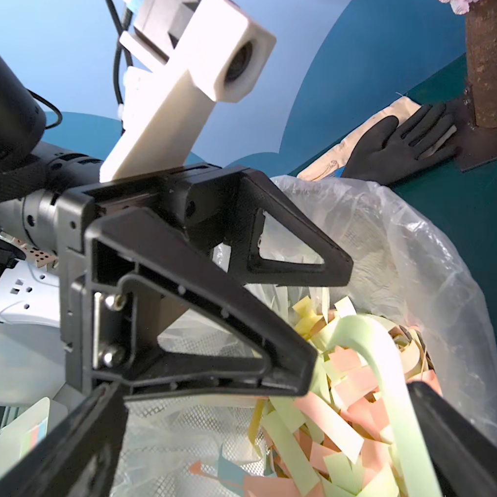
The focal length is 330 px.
**Question:** Find: distance between gripper tips and the long curved strip located at (385, 375). Tell me briefly.
**Answer:** The long curved strip located at (385, 375) lies roughly 39 mm from the fingertips.

